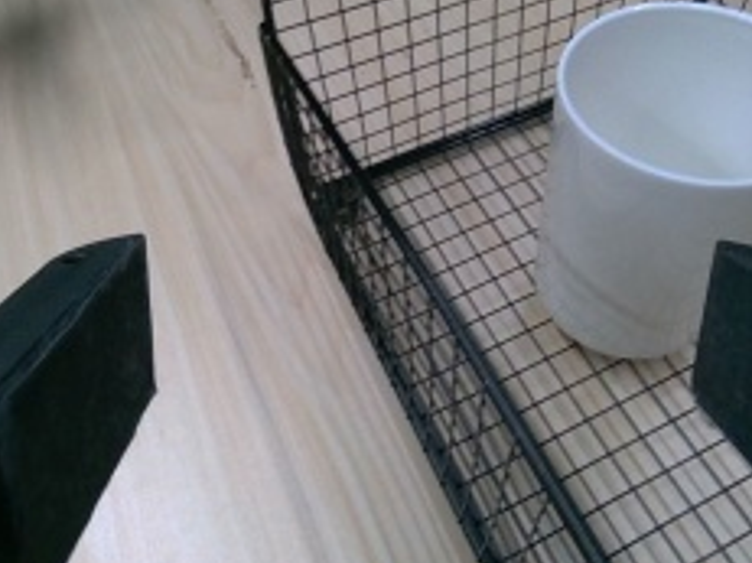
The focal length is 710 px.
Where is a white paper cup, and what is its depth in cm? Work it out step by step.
Pixel: (698, 118)
Edges: (550, 314), (751, 18)
Apparent size = √((751 − 550)² + (314 − 18)²) = 358 px
Physical size ≈ 11.3 cm
Distance = focal length × physical size ÷ apparent size = 710 × 11.3 ÷ 358 = 22.4 cm
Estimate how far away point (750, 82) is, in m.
0.213
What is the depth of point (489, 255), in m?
0.297
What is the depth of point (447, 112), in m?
0.352
